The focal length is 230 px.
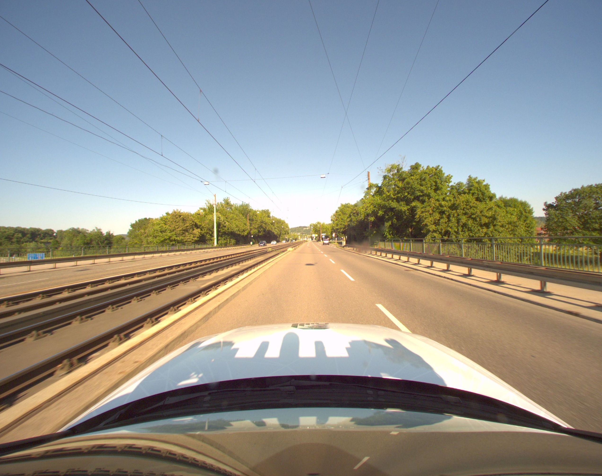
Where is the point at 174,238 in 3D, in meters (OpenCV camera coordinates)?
(-22.82, 0.12, 42.19)

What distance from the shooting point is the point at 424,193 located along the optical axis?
82.9 feet

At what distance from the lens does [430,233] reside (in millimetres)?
21887

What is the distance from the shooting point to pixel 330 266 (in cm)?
1229

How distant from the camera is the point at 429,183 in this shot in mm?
25471

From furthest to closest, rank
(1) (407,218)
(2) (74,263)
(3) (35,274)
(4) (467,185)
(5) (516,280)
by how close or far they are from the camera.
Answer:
(1) (407,218), (4) (467,185), (2) (74,263), (3) (35,274), (5) (516,280)

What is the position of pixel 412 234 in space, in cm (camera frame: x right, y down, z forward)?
(1470, -50, 2957)

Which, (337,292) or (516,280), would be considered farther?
(516,280)

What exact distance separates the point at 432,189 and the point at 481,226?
853cm

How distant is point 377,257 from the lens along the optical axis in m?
17.6

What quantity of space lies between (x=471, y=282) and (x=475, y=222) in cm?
1623

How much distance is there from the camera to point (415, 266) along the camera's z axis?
37.6 ft

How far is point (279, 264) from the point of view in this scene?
13.5 meters

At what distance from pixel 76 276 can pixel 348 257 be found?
54.8 feet

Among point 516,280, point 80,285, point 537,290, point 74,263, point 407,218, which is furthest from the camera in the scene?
point 407,218

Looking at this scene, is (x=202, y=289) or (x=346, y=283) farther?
(x=346, y=283)

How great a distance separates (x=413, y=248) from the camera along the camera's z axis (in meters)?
20.2

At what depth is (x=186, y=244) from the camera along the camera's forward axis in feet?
146

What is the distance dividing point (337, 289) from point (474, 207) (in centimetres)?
2059

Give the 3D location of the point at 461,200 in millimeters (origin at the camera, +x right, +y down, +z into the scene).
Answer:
(14578, -3369, 20286)

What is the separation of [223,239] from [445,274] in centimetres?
5300

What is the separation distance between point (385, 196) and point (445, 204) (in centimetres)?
811

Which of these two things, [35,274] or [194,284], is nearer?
[194,284]
